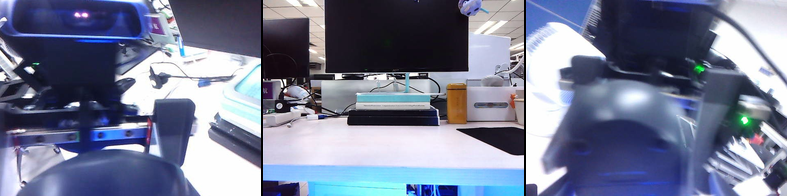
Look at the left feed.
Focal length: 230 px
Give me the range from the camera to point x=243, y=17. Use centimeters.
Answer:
38.2cm
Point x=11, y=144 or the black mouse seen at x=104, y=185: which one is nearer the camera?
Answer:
the black mouse seen at x=104, y=185
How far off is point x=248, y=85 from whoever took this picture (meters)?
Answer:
0.499m
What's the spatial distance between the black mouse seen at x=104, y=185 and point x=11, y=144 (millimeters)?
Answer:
93mm
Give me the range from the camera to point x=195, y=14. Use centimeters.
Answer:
47.0cm
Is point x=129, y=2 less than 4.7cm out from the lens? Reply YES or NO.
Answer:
NO
